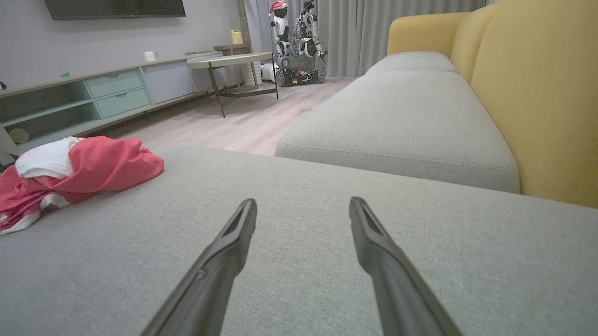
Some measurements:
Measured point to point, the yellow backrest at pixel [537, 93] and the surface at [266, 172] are 0.592 metres apart.
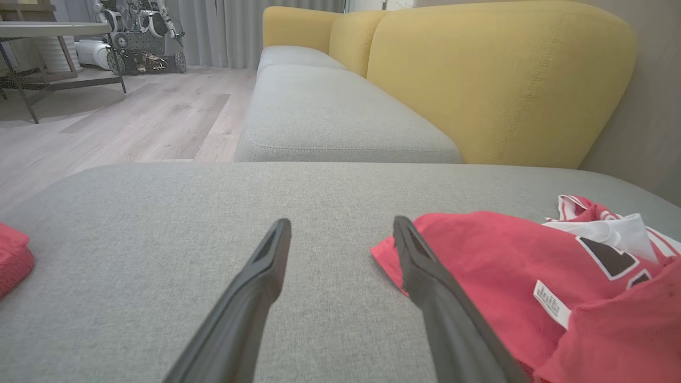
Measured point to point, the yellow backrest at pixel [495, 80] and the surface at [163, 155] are 1.285 metres apart.
